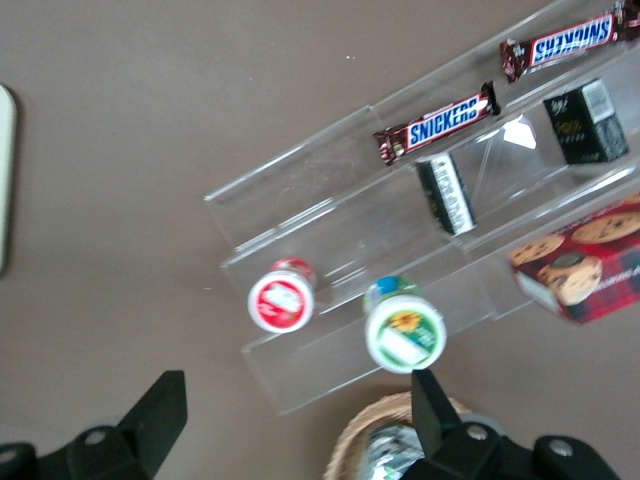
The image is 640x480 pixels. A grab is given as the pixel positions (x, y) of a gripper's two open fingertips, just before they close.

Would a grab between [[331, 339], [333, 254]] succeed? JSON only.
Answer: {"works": false, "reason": "slips"}

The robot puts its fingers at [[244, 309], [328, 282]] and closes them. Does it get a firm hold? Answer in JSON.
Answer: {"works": true}

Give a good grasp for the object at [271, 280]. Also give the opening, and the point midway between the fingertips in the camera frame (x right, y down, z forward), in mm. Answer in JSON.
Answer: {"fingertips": [[249, 276], [322, 310]], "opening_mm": 78, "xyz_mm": [-37, 51, 369]}

